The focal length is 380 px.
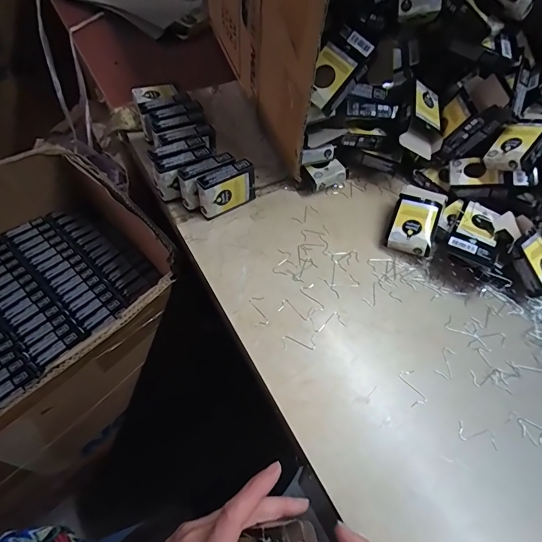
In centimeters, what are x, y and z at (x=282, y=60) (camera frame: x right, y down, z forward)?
(1.4, -25.0, 45.4)

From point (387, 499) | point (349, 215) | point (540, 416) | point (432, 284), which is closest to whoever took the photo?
point (387, 499)

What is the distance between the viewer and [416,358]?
1.334 feet

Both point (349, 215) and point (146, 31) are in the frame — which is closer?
point (349, 215)

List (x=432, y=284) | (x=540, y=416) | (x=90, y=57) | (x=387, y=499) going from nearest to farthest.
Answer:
(x=387, y=499) < (x=540, y=416) < (x=432, y=284) < (x=90, y=57)

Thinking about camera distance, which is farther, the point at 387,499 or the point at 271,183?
the point at 271,183

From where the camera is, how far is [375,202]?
0.535 meters

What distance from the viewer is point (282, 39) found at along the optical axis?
1.452 ft

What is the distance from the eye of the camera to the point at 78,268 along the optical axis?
636 mm

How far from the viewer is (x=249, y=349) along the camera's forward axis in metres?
0.401

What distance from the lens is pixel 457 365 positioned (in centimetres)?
40.6

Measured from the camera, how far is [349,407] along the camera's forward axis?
0.371 metres

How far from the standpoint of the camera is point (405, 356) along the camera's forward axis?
0.407 meters

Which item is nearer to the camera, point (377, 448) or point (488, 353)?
point (377, 448)

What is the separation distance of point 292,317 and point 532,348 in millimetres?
267

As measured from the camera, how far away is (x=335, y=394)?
0.377 metres

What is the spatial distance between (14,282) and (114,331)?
28.4cm

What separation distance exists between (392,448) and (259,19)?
526 mm

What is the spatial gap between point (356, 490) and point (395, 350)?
0.143 m

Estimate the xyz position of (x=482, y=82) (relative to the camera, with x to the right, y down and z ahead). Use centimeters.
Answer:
(26.5, -23.6, 47.9)

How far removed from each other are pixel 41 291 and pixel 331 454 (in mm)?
513

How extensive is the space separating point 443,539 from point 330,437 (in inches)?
4.67

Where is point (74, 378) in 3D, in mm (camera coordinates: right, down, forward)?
(-226, 124, 441)
